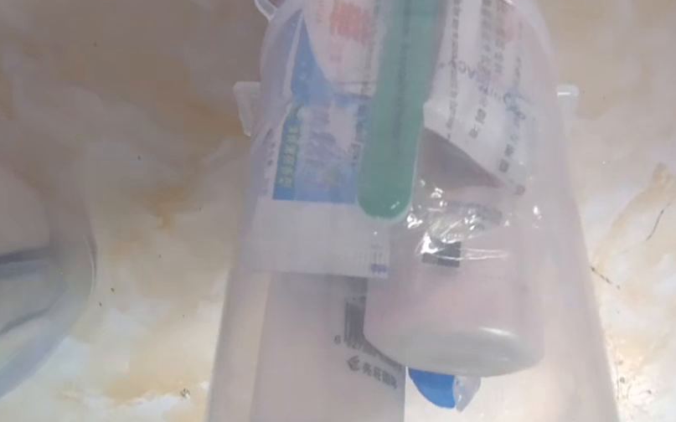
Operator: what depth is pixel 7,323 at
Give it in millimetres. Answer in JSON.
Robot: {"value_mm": 161}
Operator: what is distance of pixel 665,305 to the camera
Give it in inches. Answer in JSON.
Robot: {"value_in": 8.1}
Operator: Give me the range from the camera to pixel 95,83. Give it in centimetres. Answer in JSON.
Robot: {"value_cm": 20.0}
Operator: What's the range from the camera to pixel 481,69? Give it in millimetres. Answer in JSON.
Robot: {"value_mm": 116}
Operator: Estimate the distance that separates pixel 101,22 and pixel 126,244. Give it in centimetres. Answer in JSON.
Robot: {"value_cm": 6.8}
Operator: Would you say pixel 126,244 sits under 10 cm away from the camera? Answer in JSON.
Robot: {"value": false}
